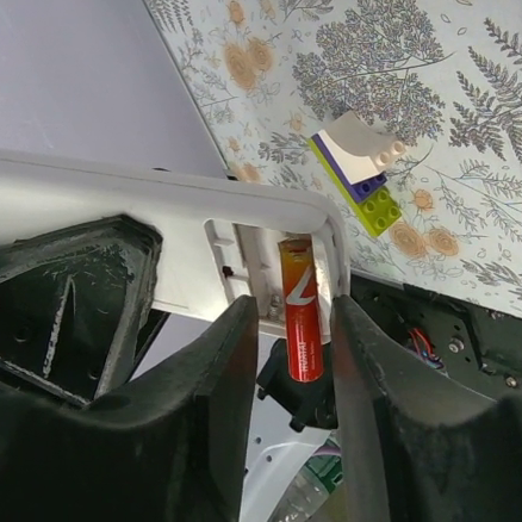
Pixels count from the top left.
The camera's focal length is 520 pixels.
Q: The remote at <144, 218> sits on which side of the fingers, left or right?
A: left
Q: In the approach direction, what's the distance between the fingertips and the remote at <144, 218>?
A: about 1.5 cm
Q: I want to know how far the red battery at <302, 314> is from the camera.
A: about 14.6 cm
